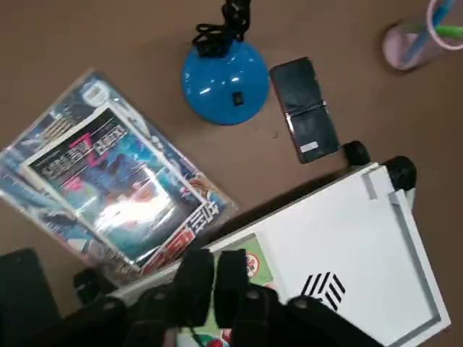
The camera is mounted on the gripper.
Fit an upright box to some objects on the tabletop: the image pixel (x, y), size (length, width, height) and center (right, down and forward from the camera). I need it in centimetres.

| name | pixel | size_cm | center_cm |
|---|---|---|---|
| comic book in plastic | [113, 179] | [20.8, 14.9, 5.1] | [-15.7, 2.1, 39.8] |

